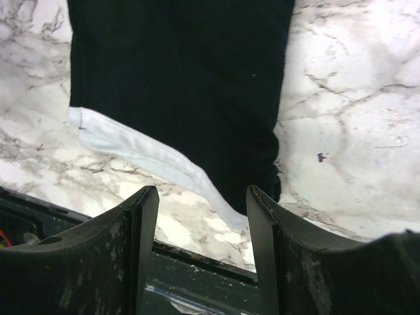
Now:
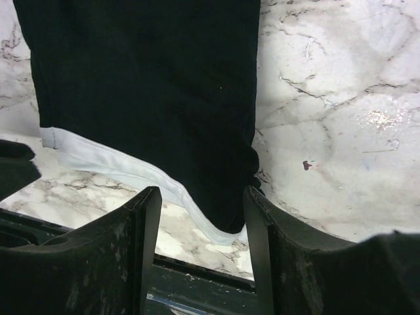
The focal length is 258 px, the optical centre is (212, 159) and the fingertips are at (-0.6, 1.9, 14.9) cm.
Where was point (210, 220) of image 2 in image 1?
[229, 202]
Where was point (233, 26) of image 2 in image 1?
[269, 22]
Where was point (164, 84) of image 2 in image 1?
[199, 71]
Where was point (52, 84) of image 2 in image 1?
[87, 65]
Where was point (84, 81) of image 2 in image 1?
[120, 64]
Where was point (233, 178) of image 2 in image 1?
[255, 162]
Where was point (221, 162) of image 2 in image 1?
[245, 146]
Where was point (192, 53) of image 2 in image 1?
[228, 44]
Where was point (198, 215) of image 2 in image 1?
[216, 199]
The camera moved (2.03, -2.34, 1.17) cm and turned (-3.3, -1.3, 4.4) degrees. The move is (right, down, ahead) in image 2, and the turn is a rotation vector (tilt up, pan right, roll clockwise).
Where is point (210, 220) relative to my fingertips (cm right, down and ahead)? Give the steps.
Same point in image 1: (229, 202)
Lens distortion: small
Without the rotation = (229, 202) rotated by (3.3, 1.3, -4.4) degrees = (237, 185)
Parallax in y = 185 - 220 = -35 px
Pixels from centre = 185 - 159 = 26 px
Depth = (focal length * move down - pixels from centre * move ahead) / parallax = (258 * (-2.34) - 26 * 1.17) / (-35) = (-603.72 - 30.42) / (-35) = -634.14 / (-35) = 18.1 cm
Right of the camera = (x - centre x) * depth / focal length = (210 - 212) * 18.1 / 258 = -0.1 cm
Down from the camera = (y - centre y) * depth / focal length = (220 - 159) * 18.1 / 258 = 4.3 cm
Offset = (right, down, depth) - fingertips = (-0.1, 4.3, 18.1) - (-0.6, 1.9, 14.9) = (0.5, 2.4, 3.2) cm
Is that point where the fingertips would close? no
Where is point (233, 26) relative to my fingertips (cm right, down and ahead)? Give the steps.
Same point in image 1: (269, 22)
Lens distortion: small
Without the rotation = (269, 22) rotated by (3.3, 1.3, -4.4) degrees = (266, -3)
Parallax in x = 266 - 233 = 33 px
Pixels from centre = 266 - 212 = 54 px
Depth = (focal length * move right - pixels from centre * move ahead) / parallax = (258 * 2.03 - 54 * 1.17) / 33 = (523.74 - 63.18) / 33 = 460.56 / 33 = 14.0 cm
Right of the camera = (x - centre x) * depth / focal length = (233 - 212) * 14.0 / 258 = 1.1 cm
Down from the camera = (y - centre y) * depth / focal length = (26 - 159) * 14.0 / 258 = -7.2 cm
Offset = (right, down, depth) - fingertips = (1.1, -7.2, 14.0) - (-0.6, 1.9, 14.9) = (1.7, -9.1, -0.9) cm
Is that point where the fingertips would close? no
